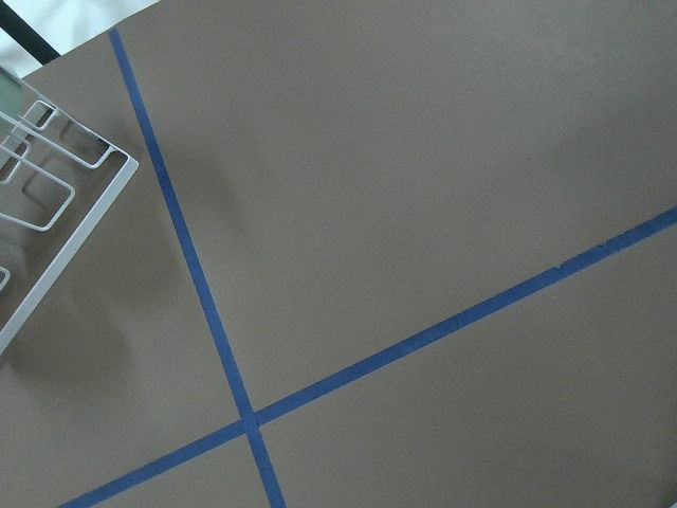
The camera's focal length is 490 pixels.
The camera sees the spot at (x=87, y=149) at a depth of 0.435m.
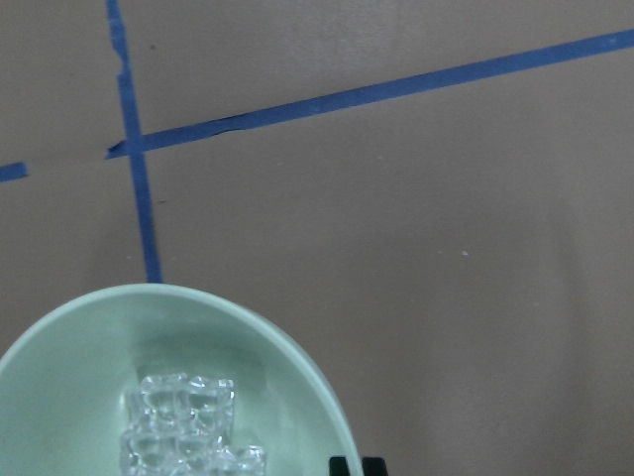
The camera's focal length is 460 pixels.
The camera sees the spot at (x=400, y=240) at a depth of 0.266m.
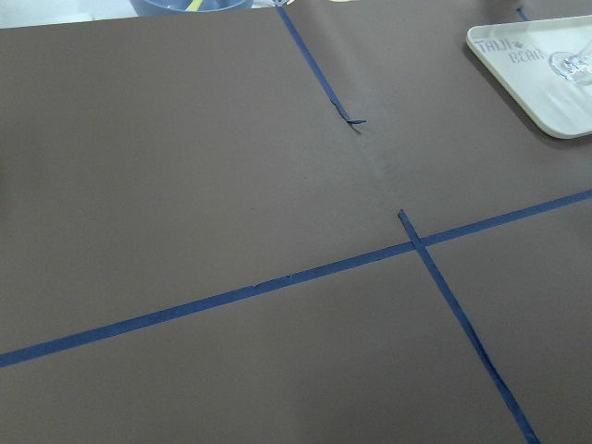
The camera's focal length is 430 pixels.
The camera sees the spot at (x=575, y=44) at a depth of 0.664m.
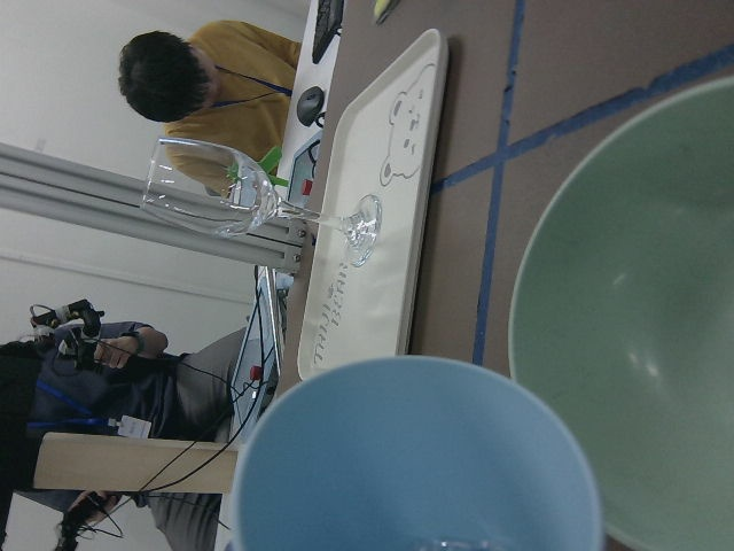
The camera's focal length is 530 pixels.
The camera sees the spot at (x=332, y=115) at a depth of 0.708m.
